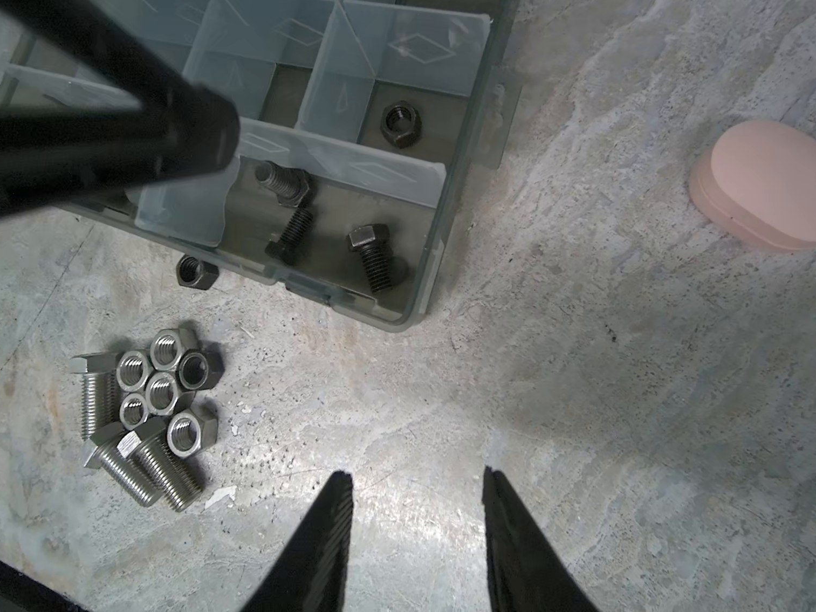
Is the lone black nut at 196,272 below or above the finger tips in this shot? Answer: In the shot, the lone black nut at 196,272 is above the finger tips.
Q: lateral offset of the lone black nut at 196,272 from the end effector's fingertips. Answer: About 13.4 cm to the left.
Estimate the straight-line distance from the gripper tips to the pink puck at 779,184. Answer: It's 18.6 cm.
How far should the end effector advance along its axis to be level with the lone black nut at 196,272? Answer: 14.8 cm from the fingertips.
